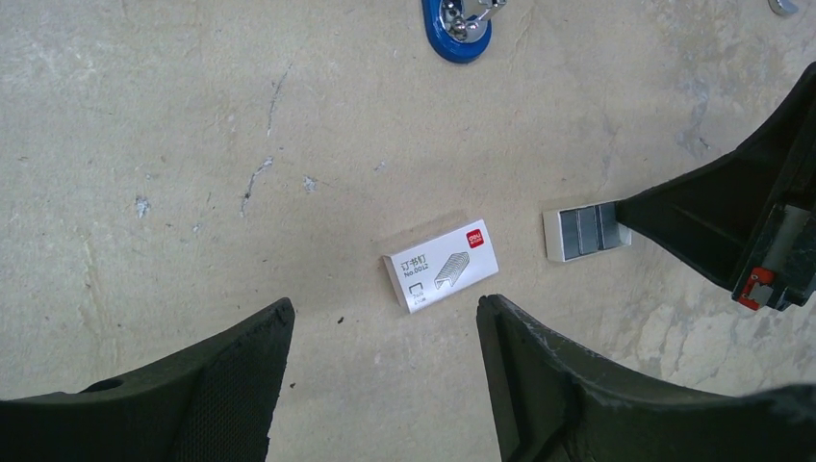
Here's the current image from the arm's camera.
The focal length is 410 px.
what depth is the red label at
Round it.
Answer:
21 centimeters.
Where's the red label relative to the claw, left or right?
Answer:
Right.
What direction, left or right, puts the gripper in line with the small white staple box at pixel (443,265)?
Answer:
Right.
